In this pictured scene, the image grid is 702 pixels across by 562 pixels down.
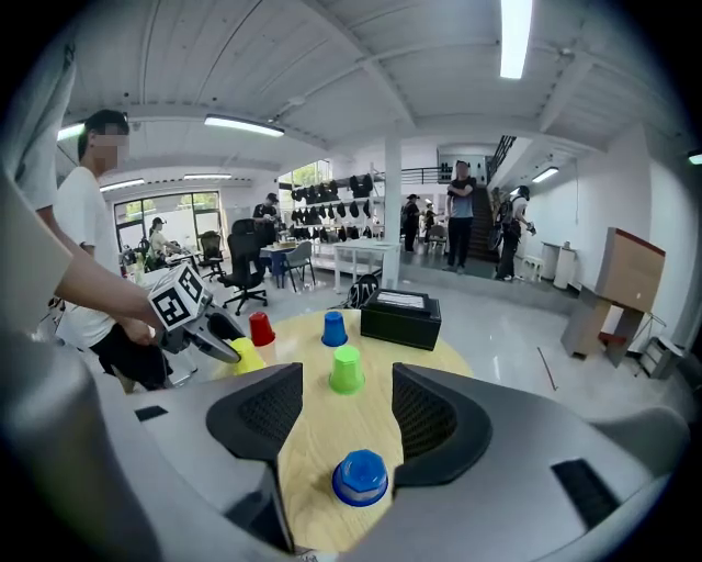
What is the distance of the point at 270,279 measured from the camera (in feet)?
10.59

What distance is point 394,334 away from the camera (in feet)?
1.37

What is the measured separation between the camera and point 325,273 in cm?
345.3

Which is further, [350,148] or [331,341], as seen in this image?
[350,148]

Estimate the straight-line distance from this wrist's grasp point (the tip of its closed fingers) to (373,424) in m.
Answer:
0.23

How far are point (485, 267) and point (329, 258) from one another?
3.50 m

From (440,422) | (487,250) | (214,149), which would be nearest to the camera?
(440,422)

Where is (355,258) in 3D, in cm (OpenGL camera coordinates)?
(13.2, 40.5, -272.3)

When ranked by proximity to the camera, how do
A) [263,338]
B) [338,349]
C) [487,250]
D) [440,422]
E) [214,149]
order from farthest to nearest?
[487,250], [214,149], [263,338], [338,349], [440,422]

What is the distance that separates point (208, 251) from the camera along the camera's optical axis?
3.31 metres

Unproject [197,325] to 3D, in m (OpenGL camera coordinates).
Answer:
(-0.257, -0.073, -0.224)

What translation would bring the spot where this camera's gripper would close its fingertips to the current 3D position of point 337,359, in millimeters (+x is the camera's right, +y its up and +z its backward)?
(-12, -84, -177)

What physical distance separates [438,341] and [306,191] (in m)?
3.54

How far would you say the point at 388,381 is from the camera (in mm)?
314

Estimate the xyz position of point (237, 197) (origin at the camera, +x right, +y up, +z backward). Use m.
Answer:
(-3.711, 2.894, -4.636)

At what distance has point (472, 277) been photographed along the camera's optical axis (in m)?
2.36

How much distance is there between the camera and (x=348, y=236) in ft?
9.30

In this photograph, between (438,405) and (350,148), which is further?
(350,148)

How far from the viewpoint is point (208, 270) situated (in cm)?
369.8

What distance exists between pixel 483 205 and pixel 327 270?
5.02m

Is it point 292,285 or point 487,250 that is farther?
point 487,250

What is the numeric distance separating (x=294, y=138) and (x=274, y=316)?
3140mm

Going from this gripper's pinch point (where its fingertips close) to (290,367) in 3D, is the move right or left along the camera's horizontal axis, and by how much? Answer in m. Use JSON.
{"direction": "left", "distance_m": 0.026}

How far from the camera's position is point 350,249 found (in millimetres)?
2166

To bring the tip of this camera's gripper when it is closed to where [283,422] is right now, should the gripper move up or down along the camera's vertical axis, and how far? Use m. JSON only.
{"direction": "down", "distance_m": 0.019}

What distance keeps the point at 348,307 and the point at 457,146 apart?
21.597 feet

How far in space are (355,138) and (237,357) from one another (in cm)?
383.9
